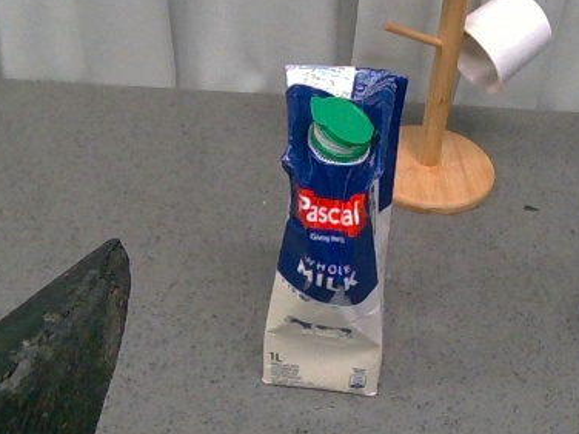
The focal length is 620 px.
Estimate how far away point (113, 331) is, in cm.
9.2
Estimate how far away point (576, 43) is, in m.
0.678
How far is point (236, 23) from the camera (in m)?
0.678
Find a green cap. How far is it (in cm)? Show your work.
Location: (344, 133)
Edge pixels: (340, 162), (343, 99)
Span in the image = sqrt((343 - 340)**2 + (162 - 99)**2) = 63 px
Real span ~ 3.2 cm
Depth = focal length * real span / span in the image = 620 * 3.2 / 63 = 31.5 cm
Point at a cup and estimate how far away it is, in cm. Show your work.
Location: (507, 30)
Edge pixels: (473, 12), (524, 65)
Span in the image = sqrt((524 - 473)**2 + (65 - 12)**2) = 74 px
Real span ~ 6.3 cm
Depth = focal length * real span / span in the image = 620 * 6.3 / 74 = 52.8 cm
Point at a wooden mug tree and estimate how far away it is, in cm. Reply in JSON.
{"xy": [445, 176], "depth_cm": 58.1}
